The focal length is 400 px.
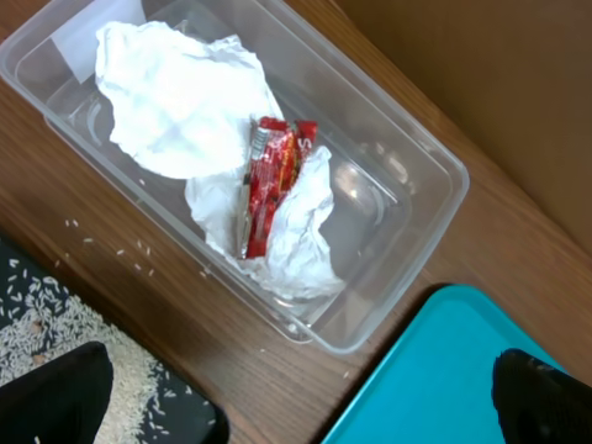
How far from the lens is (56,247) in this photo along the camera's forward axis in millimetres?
342

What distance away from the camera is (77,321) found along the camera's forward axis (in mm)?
331

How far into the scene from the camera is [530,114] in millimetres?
380

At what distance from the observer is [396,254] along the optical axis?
39.0 centimetres

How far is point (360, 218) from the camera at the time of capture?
403 millimetres

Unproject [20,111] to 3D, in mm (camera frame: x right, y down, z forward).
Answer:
(-244, -98, 357)

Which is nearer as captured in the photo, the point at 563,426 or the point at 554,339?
the point at 563,426

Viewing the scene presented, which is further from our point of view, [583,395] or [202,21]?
[202,21]

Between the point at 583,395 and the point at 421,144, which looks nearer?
the point at 583,395

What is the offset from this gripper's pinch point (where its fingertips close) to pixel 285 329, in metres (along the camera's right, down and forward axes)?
(-0.011, 0.065, 0.274)

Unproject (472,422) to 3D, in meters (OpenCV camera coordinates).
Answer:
(0.176, 0.199, 0.390)

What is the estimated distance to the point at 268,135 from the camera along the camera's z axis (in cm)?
36.8

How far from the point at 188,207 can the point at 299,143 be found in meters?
0.116

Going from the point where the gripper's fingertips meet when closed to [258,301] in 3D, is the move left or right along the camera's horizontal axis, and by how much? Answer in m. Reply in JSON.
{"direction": "left", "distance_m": 0.035}

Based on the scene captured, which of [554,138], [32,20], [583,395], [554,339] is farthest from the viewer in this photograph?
[554,339]

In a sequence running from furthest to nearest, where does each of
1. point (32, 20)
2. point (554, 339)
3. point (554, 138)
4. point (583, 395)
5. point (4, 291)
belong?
point (554, 339) > point (554, 138) > point (4, 291) > point (32, 20) > point (583, 395)

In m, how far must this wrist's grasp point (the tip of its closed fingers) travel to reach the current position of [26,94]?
0.272

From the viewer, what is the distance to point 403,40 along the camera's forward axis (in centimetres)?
42.5

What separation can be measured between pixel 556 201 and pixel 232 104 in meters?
0.363

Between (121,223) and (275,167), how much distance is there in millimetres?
145

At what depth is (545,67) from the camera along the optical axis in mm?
339

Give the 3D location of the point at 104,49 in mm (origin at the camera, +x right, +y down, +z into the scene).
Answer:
(-156, -140, 328)

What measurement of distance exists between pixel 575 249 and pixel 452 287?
183 millimetres

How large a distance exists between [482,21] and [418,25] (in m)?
0.069

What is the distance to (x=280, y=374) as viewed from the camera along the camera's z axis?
362 mm

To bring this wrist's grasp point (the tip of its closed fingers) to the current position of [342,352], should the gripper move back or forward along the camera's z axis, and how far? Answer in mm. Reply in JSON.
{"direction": "forward", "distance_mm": 175}

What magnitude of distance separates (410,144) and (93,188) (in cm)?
27.9
